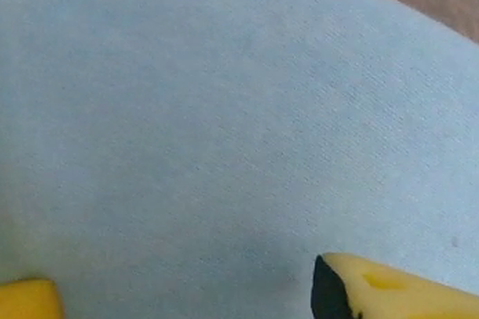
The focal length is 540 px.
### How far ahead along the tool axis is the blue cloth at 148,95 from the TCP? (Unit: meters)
0.015 m

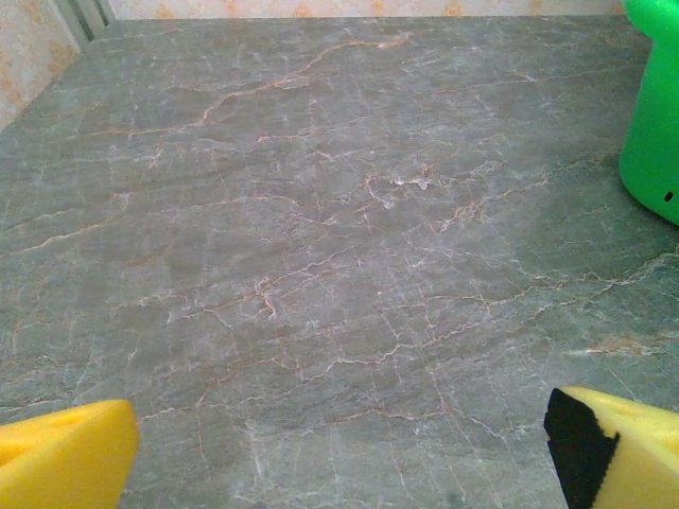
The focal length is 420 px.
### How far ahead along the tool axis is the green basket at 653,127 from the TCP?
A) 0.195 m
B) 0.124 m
B

